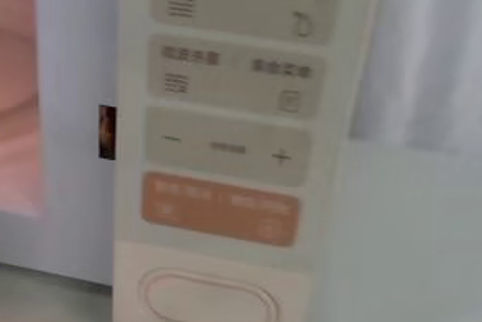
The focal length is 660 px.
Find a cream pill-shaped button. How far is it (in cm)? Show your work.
Location: (194, 301)
Endpoints: (141, 290), (277, 317)
Size in pixels = √((277 - 141)² + (317 - 290)²) = 139 px
True size ≈ 5.6 cm
Distance = focal length × true size / size in pixels = 660 × 5.6 / 139 = 26.6 cm
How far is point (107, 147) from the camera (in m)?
0.252
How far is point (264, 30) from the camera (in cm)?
20.6
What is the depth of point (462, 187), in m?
0.438
